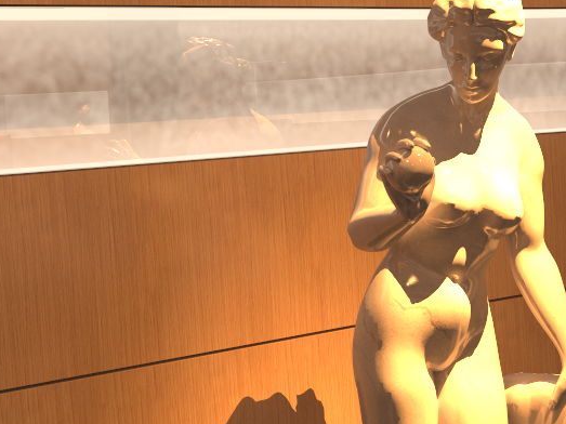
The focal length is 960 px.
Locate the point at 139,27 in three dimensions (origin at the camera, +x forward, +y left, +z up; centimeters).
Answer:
(242, 37, 47)

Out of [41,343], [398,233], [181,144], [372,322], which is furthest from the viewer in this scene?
[181,144]

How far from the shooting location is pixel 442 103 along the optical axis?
7.17 feet

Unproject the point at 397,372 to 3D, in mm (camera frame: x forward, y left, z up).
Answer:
(2155, -254, -355)

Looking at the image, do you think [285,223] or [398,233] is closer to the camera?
[398,233]

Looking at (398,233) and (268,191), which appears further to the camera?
(268,191)

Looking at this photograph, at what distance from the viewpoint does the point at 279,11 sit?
8.60 feet

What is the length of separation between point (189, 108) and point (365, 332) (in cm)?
76

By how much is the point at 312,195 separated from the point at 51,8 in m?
0.88

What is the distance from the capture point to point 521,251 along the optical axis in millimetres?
2273

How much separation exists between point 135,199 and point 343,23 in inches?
31.6

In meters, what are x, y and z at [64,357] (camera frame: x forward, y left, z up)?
(2.38, 0.54, -0.36)

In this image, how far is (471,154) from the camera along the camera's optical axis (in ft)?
7.06

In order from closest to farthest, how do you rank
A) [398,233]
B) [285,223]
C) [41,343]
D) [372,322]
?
[398,233]
[372,322]
[41,343]
[285,223]

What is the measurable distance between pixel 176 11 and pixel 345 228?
790 mm

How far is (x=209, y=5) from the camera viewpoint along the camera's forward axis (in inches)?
99.0

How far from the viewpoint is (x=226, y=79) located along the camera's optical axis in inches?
101

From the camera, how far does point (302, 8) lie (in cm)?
266

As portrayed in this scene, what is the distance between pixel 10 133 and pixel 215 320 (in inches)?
29.1

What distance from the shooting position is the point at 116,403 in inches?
96.6

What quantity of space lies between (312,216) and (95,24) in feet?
2.66

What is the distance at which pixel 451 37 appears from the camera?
2.06m

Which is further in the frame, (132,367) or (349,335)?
(349,335)
